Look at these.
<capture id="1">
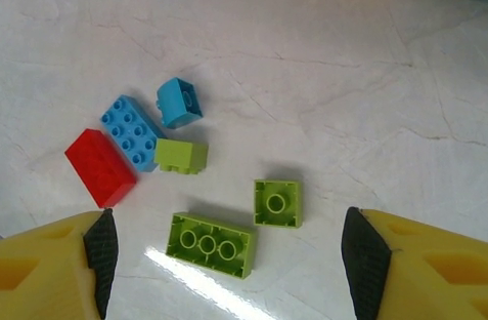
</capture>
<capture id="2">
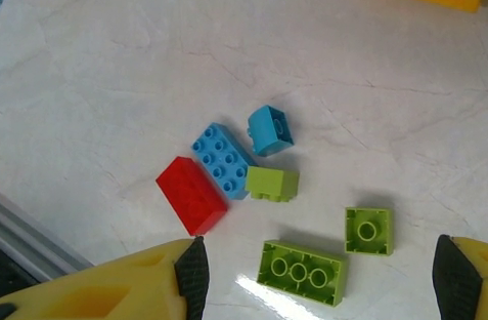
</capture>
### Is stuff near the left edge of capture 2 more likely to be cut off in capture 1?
yes

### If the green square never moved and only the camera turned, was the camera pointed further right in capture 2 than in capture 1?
no

